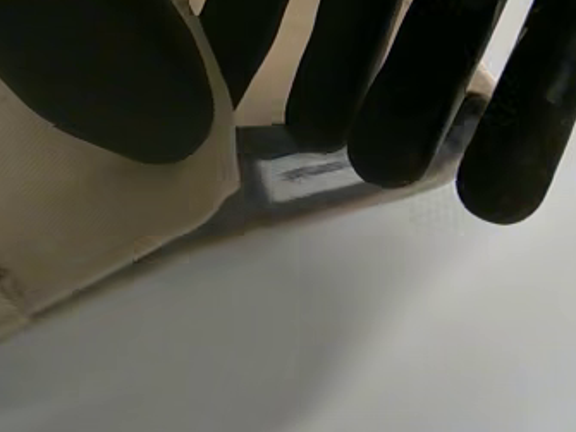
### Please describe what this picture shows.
The picture shows dark, rounded gripper fingers extending from the top in front of a tan object and a dark, shiny strip with a pale patch, above a plain light grey surface.

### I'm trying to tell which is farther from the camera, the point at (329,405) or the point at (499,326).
The point at (499,326).

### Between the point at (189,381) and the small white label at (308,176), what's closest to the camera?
The point at (189,381).

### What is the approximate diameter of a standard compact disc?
About 12 centimetres.

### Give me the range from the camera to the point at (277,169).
25.9 centimeters.

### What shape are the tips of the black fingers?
The tips of the black fingers are rounded.

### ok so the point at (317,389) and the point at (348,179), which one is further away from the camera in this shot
The point at (348,179).

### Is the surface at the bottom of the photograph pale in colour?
Yes, the surface at the bottom is pale.

